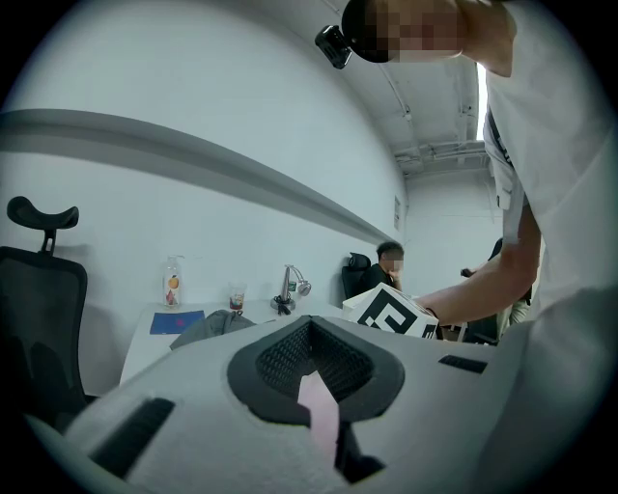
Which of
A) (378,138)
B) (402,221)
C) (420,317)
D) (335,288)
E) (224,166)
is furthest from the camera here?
(402,221)

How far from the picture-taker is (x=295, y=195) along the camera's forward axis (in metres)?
1.00

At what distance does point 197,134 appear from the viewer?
424mm

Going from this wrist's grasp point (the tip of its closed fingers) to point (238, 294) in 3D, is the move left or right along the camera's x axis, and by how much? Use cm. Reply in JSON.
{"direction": "left", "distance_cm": 36.0}

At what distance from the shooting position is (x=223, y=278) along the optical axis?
699mm

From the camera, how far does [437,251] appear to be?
90.01 inches

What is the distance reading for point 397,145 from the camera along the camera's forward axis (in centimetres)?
206.0

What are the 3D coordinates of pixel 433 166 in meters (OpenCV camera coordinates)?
(2.620, -1.629, 2.347)

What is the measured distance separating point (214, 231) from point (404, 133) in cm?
284.5

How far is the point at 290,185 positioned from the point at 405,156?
8.807 feet

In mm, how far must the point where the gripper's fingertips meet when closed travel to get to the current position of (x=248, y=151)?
736

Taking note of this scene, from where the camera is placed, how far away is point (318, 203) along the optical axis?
1124 millimetres

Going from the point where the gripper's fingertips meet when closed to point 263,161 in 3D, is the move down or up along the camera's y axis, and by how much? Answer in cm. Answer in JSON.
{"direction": "up", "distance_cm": 45.0}

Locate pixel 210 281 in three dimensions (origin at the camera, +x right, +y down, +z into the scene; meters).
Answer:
(-0.512, 0.199, 0.651)

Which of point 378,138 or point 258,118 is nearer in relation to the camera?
point 258,118

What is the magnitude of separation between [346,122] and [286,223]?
1175 mm

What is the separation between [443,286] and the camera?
6.942 feet

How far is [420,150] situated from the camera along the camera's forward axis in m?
1.91

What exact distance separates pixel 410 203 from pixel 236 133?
3.39m

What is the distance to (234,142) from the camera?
0.53m

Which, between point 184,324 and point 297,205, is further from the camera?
point 297,205

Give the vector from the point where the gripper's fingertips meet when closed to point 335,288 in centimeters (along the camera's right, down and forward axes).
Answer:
(24.5, 40.6, 128.5)

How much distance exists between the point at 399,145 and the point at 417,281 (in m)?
2.59

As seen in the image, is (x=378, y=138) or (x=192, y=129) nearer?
(x=192, y=129)

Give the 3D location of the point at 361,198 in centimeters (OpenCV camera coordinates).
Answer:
(50.2, -43.4, 134.5)

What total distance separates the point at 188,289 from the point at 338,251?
120.0cm

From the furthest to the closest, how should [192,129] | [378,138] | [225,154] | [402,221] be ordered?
[402,221], [378,138], [225,154], [192,129]
